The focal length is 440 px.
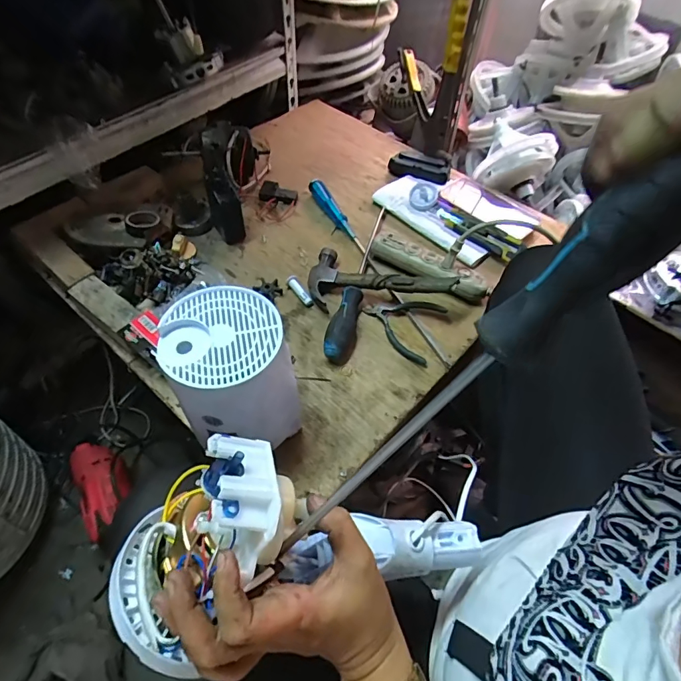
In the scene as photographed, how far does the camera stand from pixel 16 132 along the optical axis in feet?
2.028

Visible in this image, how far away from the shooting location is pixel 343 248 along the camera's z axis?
685mm

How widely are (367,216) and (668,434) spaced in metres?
0.648

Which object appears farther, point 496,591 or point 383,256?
point 383,256

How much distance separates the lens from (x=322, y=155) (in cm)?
83.8

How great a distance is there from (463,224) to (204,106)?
0.493m

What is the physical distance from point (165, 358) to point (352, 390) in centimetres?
23.8

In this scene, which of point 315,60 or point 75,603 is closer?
point 75,603

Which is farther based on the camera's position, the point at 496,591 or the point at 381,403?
the point at 381,403

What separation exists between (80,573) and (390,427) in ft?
1.875

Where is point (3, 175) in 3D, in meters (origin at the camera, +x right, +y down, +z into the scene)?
(-0.465, -0.228, 0.615)

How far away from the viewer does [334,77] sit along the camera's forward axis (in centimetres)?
101.3

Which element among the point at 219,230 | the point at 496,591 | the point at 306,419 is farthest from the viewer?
the point at 219,230

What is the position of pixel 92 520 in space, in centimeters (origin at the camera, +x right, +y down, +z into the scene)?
(-39.1, 28.4, 70.3)

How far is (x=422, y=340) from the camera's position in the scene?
23.56 inches

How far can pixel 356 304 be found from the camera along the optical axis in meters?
0.596

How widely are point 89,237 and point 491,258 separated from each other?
0.575 meters

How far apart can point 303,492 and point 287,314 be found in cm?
24.5

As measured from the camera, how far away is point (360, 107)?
113.1 cm

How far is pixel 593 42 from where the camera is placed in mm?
890

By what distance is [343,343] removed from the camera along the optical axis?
55.2cm

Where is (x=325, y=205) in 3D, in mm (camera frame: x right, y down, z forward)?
(-24, -223, 732)

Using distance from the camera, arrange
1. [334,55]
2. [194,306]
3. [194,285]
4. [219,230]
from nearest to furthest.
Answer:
[194,306]
[194,285]
[219,230]
[334,55]
